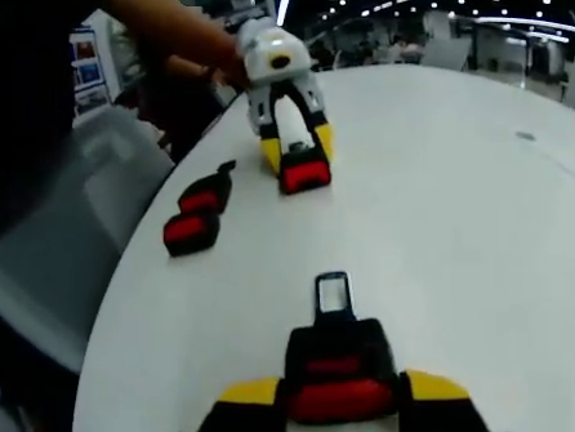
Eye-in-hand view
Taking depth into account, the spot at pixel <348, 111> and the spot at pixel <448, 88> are 0.42 metres apart.
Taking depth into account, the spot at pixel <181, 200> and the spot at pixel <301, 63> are 0.20 metres apart.
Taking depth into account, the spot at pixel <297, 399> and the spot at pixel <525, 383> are 0.11 metres apart.
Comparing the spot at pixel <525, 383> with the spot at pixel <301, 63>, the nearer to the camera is the spot at pixel <525, 383>.
